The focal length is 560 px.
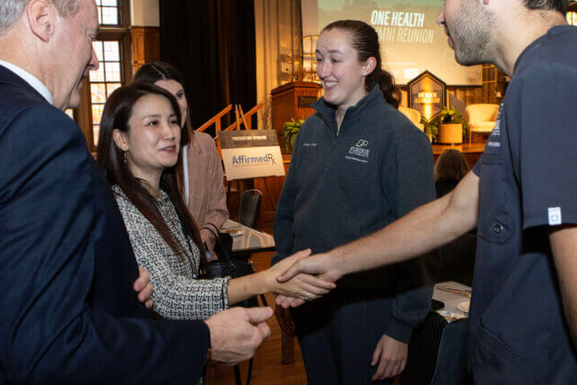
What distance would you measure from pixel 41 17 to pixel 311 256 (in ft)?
3.33

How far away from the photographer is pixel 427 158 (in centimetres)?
197

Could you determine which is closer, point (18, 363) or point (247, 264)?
point (18, 363)

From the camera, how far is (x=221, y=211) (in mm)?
3395

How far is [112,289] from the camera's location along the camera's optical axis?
109 centimetres

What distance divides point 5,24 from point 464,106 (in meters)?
13.1

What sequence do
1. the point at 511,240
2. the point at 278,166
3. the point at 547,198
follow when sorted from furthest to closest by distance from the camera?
the point at 278,166 > the point at 511,240 > the point at 547,198

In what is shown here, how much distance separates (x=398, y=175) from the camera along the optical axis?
1.94 metres

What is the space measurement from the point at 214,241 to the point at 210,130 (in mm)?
8098

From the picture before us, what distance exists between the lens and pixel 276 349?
157 inches

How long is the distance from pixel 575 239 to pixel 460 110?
12.9 m

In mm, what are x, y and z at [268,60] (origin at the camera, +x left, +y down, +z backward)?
(409, -2742, -11727)

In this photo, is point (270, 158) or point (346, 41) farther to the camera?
point (270, 158)

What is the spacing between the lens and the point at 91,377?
95 centimetres

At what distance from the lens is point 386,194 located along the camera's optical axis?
6.53 ft

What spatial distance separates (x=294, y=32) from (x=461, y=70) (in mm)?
4553

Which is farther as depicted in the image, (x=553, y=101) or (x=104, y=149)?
(x=104, y=149)

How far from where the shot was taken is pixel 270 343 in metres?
4.11

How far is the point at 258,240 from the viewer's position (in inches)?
141

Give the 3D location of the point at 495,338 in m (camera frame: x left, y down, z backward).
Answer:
(-0.37, 0.26, -0.98)

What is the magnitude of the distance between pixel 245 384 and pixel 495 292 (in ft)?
8.83

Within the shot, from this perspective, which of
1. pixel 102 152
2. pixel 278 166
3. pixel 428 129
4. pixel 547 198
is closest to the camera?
pixel 547 198

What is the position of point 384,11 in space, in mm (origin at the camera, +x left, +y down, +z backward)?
(-2198, -4133, -12862)
